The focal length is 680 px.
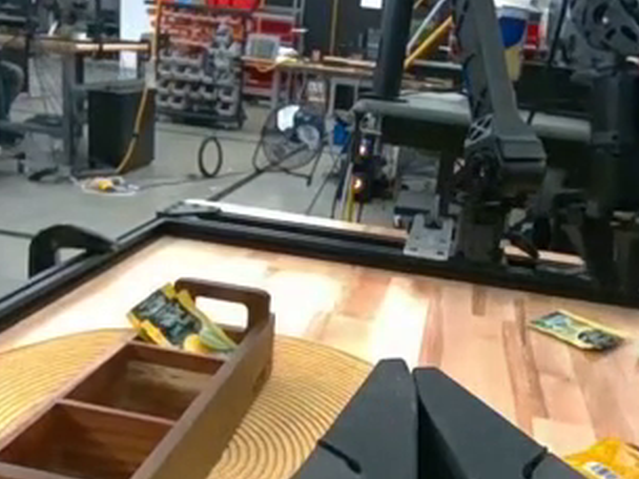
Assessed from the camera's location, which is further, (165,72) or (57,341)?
(165,72)

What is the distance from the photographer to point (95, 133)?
3.893 meters

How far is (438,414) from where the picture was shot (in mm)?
84

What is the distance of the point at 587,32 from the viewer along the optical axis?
585 mm

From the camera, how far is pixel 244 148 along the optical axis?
4.510 metres

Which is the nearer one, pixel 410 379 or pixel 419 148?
pixel 410 379

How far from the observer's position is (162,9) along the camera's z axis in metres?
4.454

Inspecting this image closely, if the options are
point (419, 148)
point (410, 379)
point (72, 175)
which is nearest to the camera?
point (410, 379)

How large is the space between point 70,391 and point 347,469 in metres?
0.334

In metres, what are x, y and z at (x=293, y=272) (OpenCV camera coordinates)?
(-0.026, 0.034, 0.695)

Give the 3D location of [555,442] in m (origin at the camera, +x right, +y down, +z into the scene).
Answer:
(0.160, 0.137, 0.443)

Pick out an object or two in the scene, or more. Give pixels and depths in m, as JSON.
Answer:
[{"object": "box", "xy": [110, 442], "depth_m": 0.360}]

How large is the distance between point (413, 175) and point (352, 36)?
149.48 inches

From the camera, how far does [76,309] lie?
57.4 centimetres

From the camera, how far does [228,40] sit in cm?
448.2

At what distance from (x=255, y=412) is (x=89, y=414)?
0.125 meters

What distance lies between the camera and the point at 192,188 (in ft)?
12.116

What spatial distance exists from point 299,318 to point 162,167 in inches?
142.37
